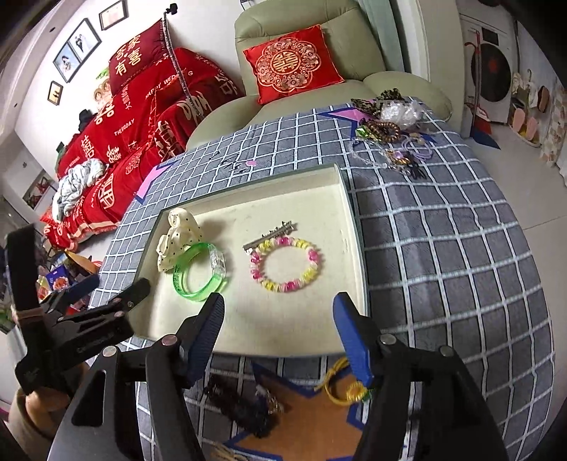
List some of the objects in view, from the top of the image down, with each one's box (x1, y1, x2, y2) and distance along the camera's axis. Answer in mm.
red square pillow: [244, 25, 344, 105]; 732 mm
brown beaded bracelet: [361, 120, 402, 143]; 293 mm
white shallow tray: [129, 165, 367, 357]; 206 mm
silver hair clip: [243, 221, 294, 253]; 251 mm
colorful beaded bracelet: [250, 236, 320, 292]; 242 mm
green bracelet: [173, 242, 226, 301]; 246 mm
yellow hair tie: [314, 357, 369, 406]; 138 mm

